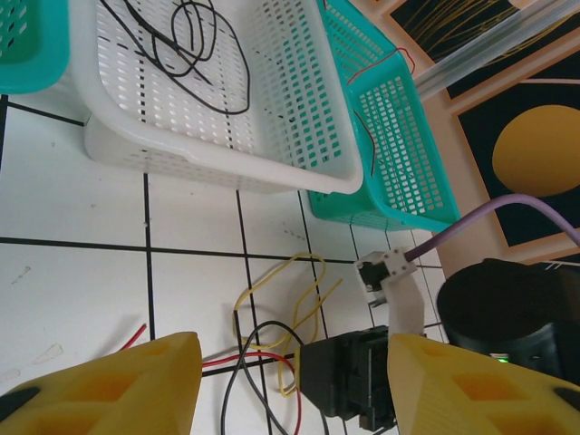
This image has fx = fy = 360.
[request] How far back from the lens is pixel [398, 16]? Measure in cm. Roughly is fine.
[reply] About 66 cm from the camera.
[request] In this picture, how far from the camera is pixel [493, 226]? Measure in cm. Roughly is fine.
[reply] Roughly 72 cm.
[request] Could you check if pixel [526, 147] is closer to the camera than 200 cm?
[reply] yep
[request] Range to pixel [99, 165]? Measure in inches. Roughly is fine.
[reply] 11 in.
